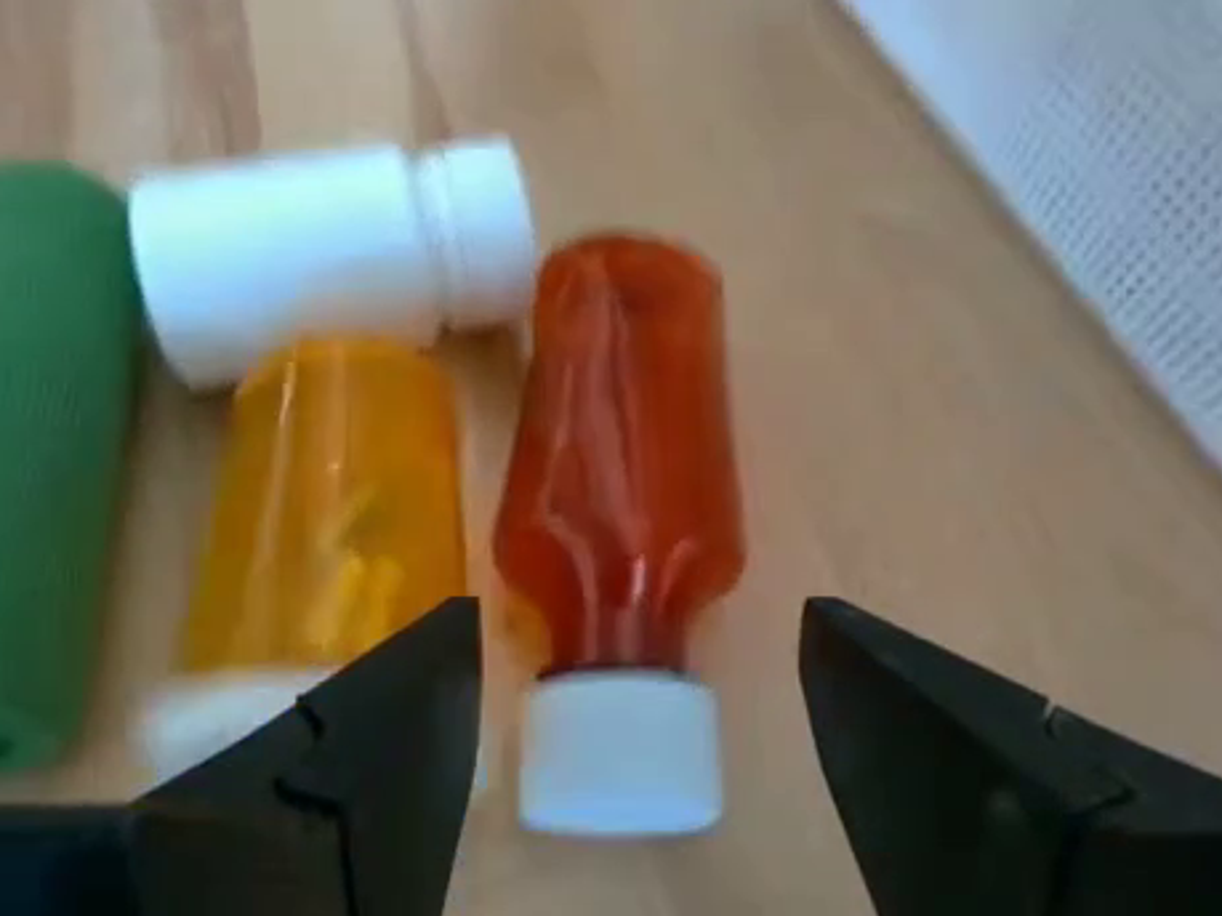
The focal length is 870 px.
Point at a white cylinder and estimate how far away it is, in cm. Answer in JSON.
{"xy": [371, 238], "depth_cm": 14.6}
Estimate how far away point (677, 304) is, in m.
0.155
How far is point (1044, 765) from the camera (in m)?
0.064
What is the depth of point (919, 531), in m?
0.164
